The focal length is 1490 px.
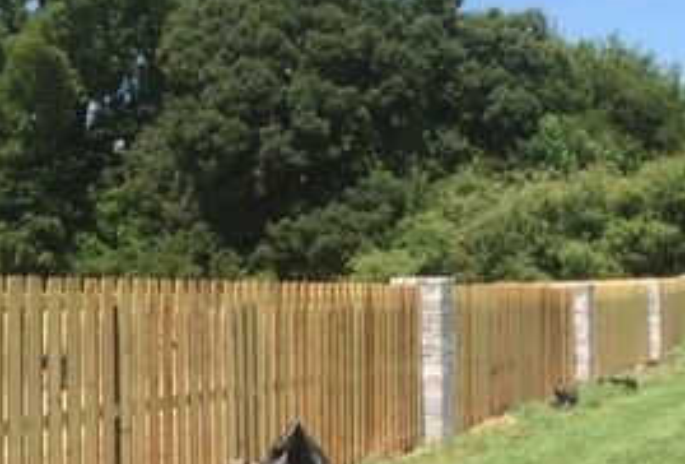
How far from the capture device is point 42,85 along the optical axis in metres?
53.0

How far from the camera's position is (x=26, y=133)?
175 feet

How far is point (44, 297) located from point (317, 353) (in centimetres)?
414

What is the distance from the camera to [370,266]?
136 ft

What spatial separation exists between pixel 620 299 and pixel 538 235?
14598 mm

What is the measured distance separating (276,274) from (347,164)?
4.35 m

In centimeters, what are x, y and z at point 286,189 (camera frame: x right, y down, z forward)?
(-182, -137, 4820)

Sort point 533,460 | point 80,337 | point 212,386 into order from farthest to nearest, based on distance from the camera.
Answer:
point 533,460
point 212,386
point 80,337

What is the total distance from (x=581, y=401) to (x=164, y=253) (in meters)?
29.5

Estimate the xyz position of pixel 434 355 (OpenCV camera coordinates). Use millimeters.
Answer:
(895, 1209, 14696)

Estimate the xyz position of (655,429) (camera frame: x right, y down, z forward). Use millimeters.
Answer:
(3099, 1953, 14967)

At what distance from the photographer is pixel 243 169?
1886 inches

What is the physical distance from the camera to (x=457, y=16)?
5090cm

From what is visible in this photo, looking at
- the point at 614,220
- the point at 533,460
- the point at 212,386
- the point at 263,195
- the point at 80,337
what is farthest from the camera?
the point at 263,195

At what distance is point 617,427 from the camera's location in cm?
1542

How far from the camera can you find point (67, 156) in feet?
179

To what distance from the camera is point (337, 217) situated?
4598 cm

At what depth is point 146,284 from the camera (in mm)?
9169

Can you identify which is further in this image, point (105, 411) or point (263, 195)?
point (263, 195)

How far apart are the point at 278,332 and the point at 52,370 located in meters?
3.25

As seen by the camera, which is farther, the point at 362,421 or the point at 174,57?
the point at 174,57

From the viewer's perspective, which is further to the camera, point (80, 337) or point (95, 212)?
point (95, 212)

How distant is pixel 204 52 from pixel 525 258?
51.1ft
